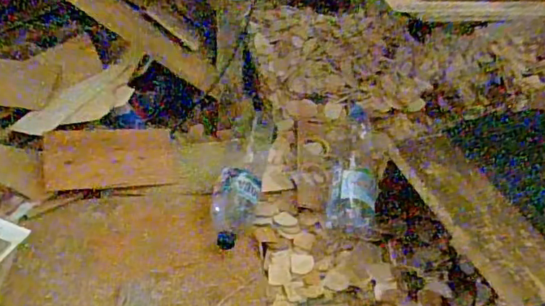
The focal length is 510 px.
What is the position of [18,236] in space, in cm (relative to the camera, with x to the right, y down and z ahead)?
(-38.9, 12.8, 78.0)

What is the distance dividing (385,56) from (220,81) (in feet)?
1.29

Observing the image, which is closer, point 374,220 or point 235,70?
point 374,220

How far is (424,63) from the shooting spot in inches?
44.94

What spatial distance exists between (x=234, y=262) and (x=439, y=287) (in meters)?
0.35

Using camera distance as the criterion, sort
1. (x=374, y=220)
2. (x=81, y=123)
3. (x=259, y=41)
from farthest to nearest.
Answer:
(x=259, y=41), (x=81, y=123), (x=374, y=220)

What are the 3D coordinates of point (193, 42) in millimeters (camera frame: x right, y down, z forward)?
(-167, -233, 1074)

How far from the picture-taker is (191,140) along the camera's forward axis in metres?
1.06

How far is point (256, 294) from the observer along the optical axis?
33.30 inches

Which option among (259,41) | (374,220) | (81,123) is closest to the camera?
(374,220)

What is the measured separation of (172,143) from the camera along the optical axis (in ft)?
3.50

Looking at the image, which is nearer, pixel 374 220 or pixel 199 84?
pixel 374 220

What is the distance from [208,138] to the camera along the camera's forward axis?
106.2cm

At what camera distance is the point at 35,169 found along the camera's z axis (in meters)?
1.00

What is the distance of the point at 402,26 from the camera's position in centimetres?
116.5

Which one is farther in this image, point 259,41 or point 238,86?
point 259,41

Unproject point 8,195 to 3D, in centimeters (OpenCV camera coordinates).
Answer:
(-49.9, 8.1, 96.1)

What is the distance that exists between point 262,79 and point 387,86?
284mm

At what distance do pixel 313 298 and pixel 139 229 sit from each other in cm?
34.7

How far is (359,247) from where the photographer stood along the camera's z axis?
907mm

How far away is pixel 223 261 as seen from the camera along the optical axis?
2.939 ft

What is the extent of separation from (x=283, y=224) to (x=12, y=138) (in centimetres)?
57.4

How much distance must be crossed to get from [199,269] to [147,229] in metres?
0.14
